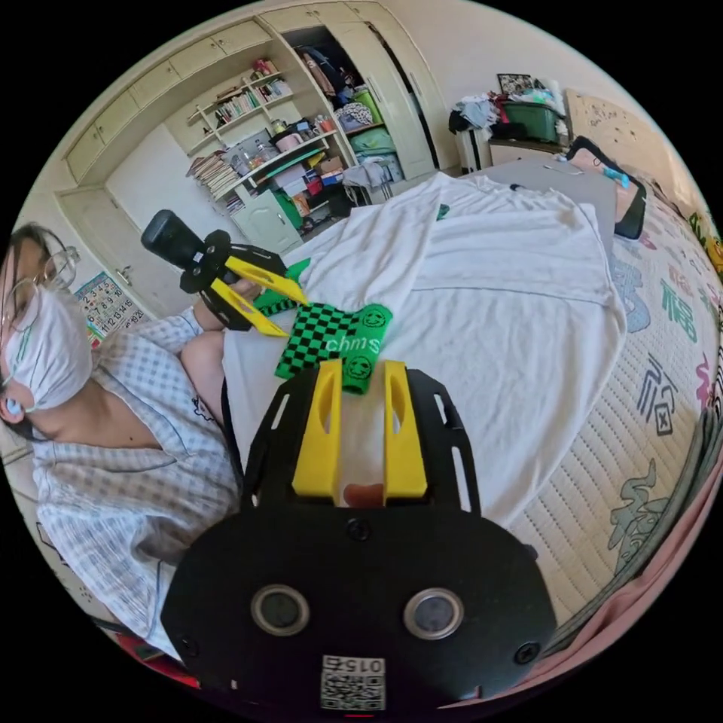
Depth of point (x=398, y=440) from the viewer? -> 73 millimeters
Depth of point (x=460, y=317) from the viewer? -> 192 millimeters
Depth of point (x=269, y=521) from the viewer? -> 44 millimeters
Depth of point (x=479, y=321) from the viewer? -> 181 millimeters
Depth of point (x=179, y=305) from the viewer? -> 1758 millimeters
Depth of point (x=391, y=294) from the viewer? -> 236 millimeters
